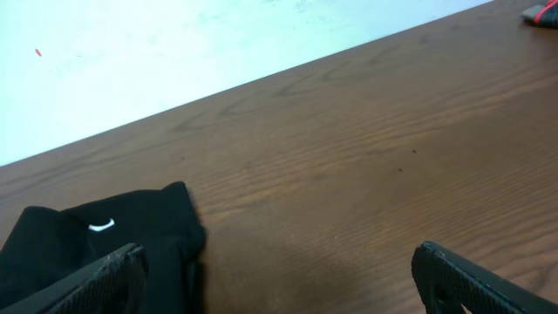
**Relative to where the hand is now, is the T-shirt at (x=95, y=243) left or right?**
left

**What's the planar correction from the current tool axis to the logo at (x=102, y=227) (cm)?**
19.4cm left / 13.1cm down

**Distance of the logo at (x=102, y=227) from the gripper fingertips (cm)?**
approx. 28.9cm

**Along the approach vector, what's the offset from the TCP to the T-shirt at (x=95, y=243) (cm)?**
approx. 14.6cm

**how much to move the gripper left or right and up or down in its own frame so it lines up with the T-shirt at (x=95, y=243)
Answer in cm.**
18.8cm left / 13.2cm down

